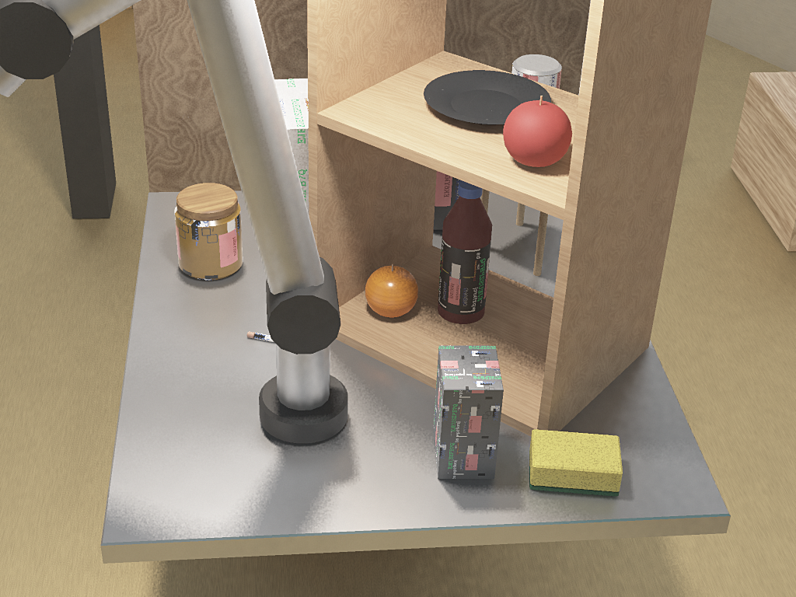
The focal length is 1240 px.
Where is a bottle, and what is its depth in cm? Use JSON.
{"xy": [465, 258], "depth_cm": 155.4}
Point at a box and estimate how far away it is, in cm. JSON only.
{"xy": [467, 412], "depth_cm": 133.0}
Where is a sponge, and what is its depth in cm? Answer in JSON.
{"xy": [575, 462], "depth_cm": 135.9}
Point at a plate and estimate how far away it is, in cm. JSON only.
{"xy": [481, 95], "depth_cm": 148.6}
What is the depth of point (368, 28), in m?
1.458
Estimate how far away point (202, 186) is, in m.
1.695
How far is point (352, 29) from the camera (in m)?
1.434
